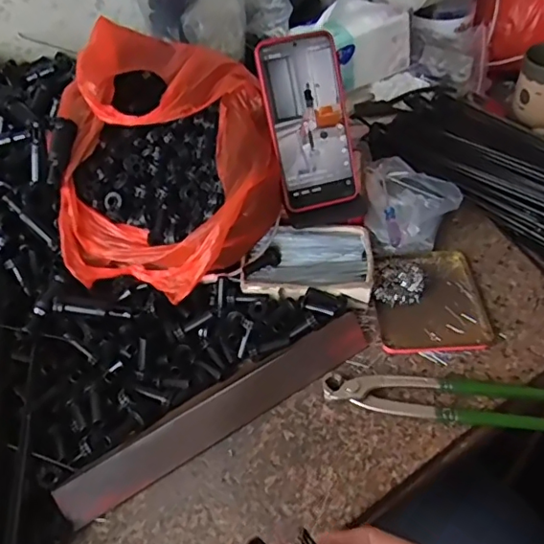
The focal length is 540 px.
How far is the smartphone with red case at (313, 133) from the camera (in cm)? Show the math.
Edges: (291, 35), (326, 207)
True size ≈ 17.2 cm
Apparent size = √((326 − 291)² + (207 − 35)²) = 176 px
Depth = focal length × true size ÷ apparent size = 540 × 17.2 ÷ 176 = 52.8 cm
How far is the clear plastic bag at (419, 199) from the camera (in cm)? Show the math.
Edges: (367, 198), (463, 198)
True size ≈ 10.4 cm
Apparent size = 463 − 367 = 96 px
Depth = focal length × true size ÷ apparent size = 540 × 10.4 ÷ 96 = 58.5 cm
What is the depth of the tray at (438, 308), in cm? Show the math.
Edges: (375, 307), (485, 307)
True size ≈ 10.8 cm
Apparent size = 485 − 375 = 110 px
Depth = focal length × true size ÷ apparent size = 540 × 10.8 ÷ 110 = 53.0 cm
